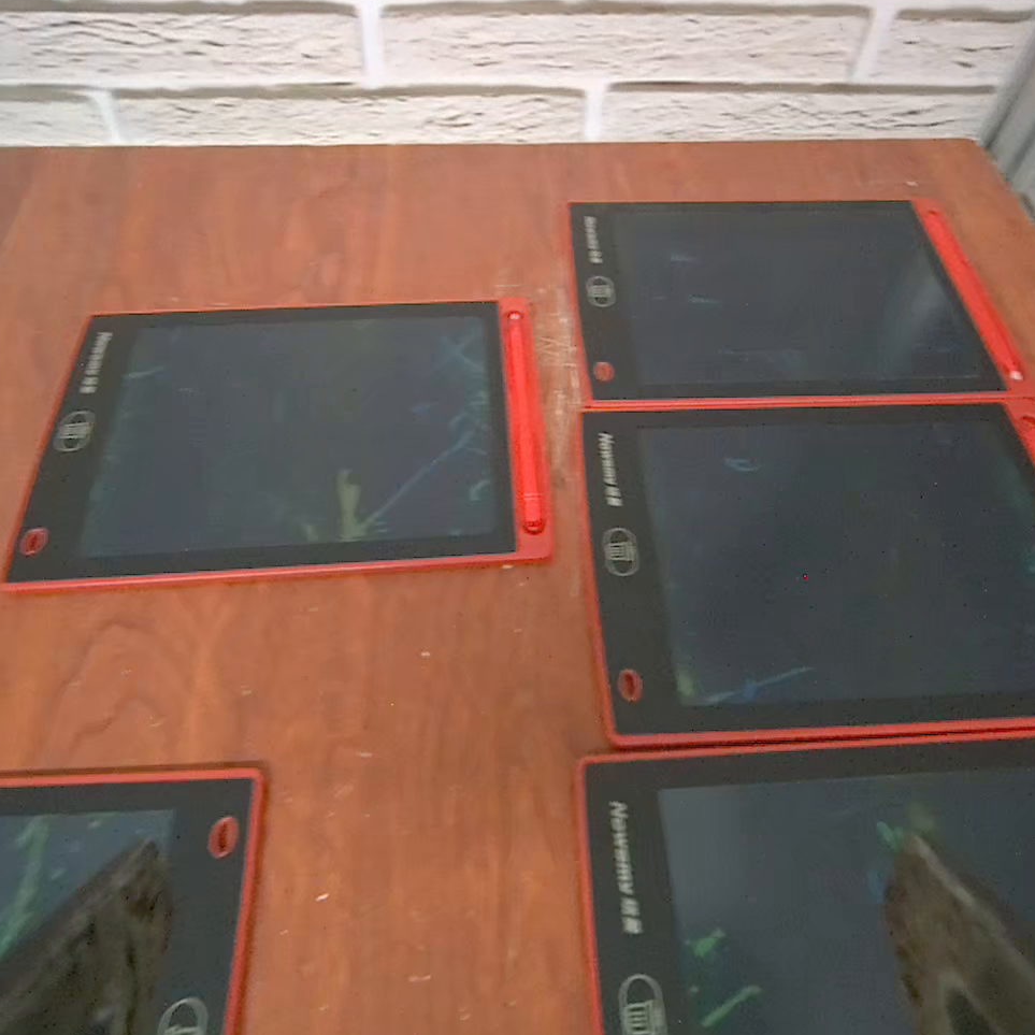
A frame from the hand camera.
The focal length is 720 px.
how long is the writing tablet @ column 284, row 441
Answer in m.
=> 0.22 m.
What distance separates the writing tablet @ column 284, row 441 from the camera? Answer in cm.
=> 32 cm.
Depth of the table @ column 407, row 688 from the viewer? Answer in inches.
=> 11 in.
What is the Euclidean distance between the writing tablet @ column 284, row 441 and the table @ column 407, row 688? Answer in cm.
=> 12 cm.
